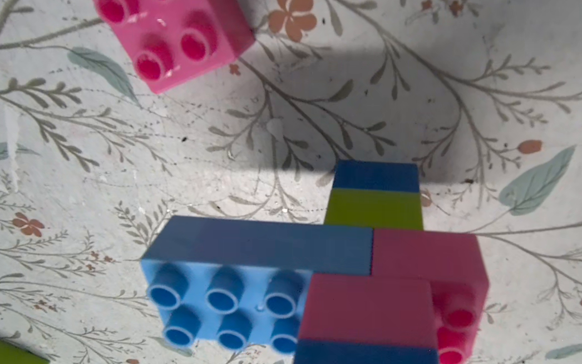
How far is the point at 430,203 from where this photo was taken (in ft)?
0.480

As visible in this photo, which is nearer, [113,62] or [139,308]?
[113,62]

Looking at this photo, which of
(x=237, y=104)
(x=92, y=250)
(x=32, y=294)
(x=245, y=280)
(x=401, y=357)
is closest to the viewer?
(x=401, y=357)

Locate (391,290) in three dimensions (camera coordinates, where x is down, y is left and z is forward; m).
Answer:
(0.025, -0.026, 0.090)

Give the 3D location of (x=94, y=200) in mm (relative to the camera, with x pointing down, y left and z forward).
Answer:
(8, 84, 188)

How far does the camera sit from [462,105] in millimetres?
123

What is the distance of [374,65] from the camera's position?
0.125 meters

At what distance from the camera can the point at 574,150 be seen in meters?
0.120

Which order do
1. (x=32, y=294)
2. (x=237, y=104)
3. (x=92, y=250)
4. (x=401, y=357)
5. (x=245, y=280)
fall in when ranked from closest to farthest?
(x=401, y=357)
(x=245, y=280)
(x=237, y=104)
(x=92, y=250)
(x=32, y=294)

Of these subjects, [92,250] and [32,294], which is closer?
[92,250]

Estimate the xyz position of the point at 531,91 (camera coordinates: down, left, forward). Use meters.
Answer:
(-0.029, -0.082, 0.114)

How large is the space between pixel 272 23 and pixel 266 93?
2.3 centimetres

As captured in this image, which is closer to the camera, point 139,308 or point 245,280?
point 245,280

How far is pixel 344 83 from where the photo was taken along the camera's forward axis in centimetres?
13.1

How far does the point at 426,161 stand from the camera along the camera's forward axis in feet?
0.451

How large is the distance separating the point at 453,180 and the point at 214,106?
3.74 inches

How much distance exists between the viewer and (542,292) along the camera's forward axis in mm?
154

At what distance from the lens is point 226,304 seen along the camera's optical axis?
0.370 ft

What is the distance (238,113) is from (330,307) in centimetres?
8.3

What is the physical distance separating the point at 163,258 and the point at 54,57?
87 mm

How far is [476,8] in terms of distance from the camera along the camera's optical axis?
0.354ft

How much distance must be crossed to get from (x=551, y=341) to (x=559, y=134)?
0.366 feet

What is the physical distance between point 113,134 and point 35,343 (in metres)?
0.167
